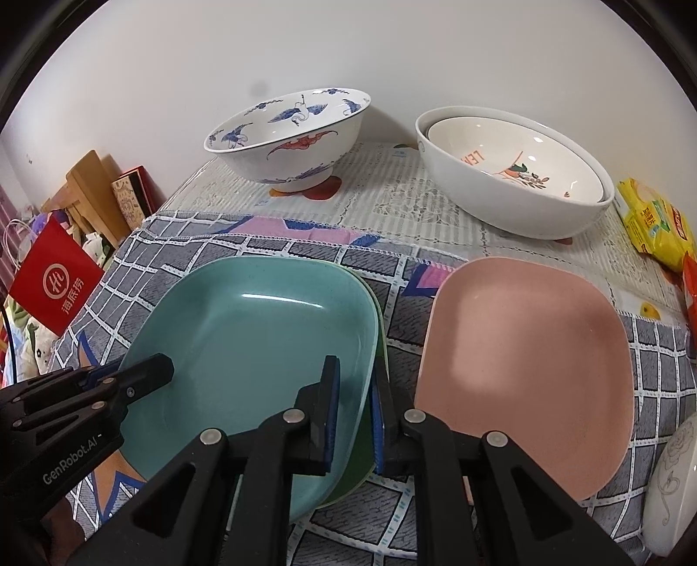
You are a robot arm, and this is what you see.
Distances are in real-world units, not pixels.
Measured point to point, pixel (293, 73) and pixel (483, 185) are 30.0 centimeters apart.
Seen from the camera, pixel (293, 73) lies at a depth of 26.0 centimeters.
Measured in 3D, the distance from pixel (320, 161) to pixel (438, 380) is 20.3 centimeters.
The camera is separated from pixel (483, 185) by 15.1 centimeters.
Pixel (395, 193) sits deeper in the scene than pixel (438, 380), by 11.4 centimeters.
